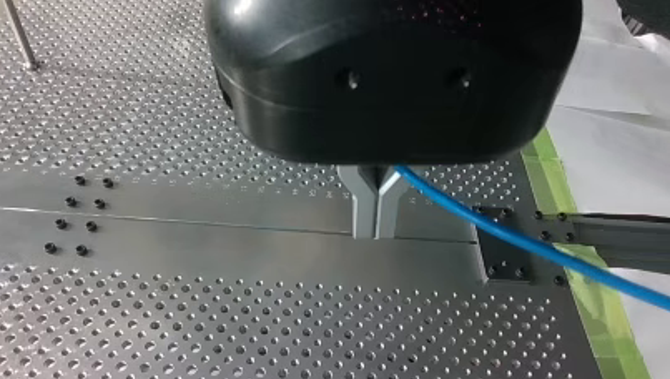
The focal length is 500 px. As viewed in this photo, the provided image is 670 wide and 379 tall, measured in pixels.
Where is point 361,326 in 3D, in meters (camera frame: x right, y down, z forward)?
(0.026, 0.134, 0.488)

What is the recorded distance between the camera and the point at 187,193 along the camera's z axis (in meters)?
0.570

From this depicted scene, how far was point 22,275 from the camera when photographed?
483 mm

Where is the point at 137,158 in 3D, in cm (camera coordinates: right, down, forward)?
(-23.2, -3.6, 59.5)

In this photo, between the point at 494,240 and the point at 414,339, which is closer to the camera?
the point at 414,339

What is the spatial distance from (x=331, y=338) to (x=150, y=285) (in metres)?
0.184

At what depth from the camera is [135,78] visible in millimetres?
688

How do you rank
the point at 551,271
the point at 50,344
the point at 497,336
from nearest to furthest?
the point at 50,344 → the point at 497,336 → the point at 551,271

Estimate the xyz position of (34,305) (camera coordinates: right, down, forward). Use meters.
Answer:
(-0.277, 0.106, 0.465)

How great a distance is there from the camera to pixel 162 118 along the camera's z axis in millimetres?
644

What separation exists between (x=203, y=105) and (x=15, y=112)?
0.731 feet

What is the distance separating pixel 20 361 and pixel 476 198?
0.497 metres

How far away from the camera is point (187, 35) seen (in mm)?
765

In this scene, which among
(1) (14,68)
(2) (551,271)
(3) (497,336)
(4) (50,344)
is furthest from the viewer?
(1) (14,68)

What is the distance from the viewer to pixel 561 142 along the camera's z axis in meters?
0.700

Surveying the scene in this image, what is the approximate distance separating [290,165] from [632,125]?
513 mm

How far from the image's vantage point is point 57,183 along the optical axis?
55.9 centimetres

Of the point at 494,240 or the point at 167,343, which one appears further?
the point at 494,240

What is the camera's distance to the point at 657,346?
1.663 ft

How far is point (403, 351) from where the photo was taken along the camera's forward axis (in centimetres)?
47.4

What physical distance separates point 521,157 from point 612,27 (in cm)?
49.5

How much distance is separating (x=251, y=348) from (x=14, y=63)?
0.519 metres

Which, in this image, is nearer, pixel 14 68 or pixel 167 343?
pixel 167 343
